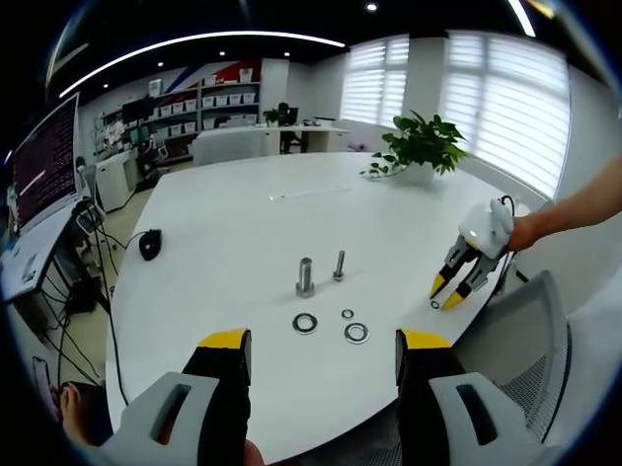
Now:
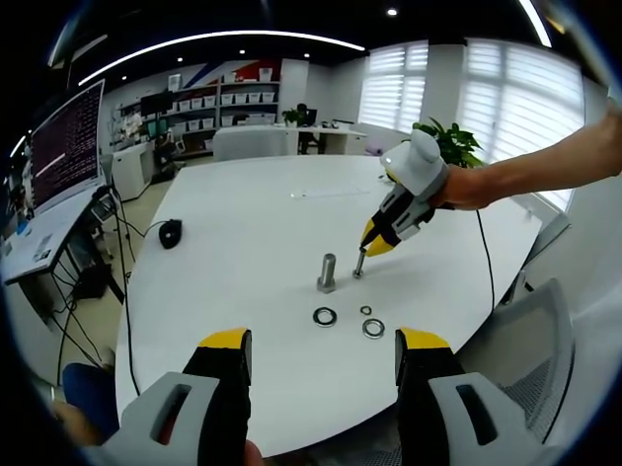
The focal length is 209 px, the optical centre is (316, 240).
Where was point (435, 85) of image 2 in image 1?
[417, 78]
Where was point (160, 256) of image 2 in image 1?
[141, 267]
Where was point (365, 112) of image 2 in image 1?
[347, 108]
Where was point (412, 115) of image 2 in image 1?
[393, 109]
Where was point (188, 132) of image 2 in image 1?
[170, 137]
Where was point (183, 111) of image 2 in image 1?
[164, 116]
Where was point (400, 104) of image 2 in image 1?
[381, 98]
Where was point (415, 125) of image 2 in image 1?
[395, 119]
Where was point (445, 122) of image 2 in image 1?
[427, 115]
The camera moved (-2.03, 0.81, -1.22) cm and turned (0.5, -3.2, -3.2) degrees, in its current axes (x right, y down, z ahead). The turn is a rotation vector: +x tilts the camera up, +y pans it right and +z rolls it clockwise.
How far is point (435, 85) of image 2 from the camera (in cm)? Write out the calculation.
Match in image 1: (417, 78)
Lens distortion: too large to triangulate
Estimated depth ≈ 200.6 cm
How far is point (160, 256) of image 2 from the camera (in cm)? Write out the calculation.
Match in image 1: (141, 267)
Lens distortion: too large to triangulate
Estimated depth ≈ 36.6 cm
